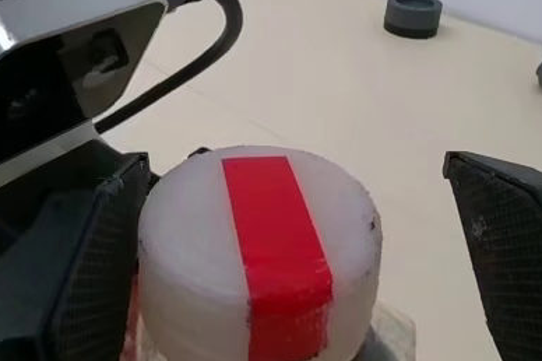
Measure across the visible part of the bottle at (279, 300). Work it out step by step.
Physical size ≈ 3.9 cm
Edges: (138, 300), (375, 300)
Size in the image = 375 - 138 = 237 px
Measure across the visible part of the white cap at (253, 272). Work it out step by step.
Physical size ≈ 3.8 cm
Edges: (140, 272), (377, 272)
Size in the image = 377 - 140 = 237 px
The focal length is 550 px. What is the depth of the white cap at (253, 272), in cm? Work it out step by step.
Depth = focal length × physical size / size in the image = 550 × 3.8 / 237 = 8.8 cm
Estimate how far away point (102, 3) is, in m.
0.107
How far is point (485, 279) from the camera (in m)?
0.089
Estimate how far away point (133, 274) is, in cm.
9.3
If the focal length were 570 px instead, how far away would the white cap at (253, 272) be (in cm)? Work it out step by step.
Depth = focal length × physical size / size in the image = 570 × 3.8 / 237 = 9.1 cm
